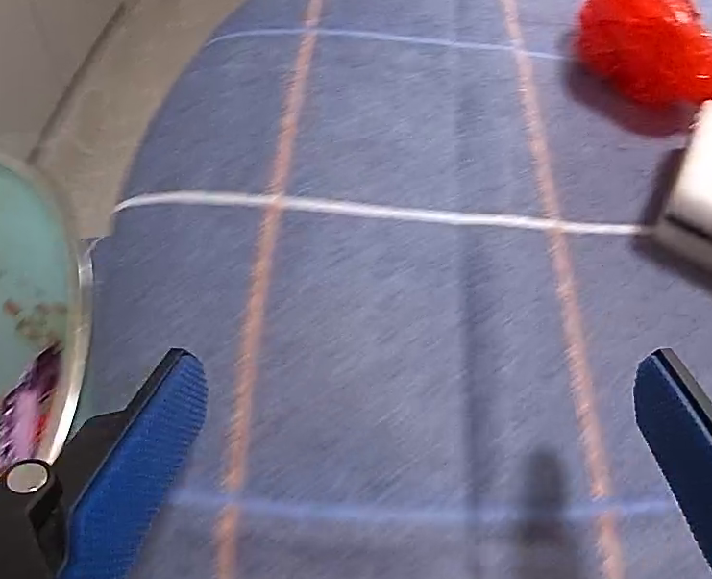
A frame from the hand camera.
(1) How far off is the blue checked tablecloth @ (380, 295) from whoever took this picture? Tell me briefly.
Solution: 0.167 metres, roughly.
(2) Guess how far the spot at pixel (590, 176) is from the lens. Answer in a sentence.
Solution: It's roughly 0.195 metres from the lens.
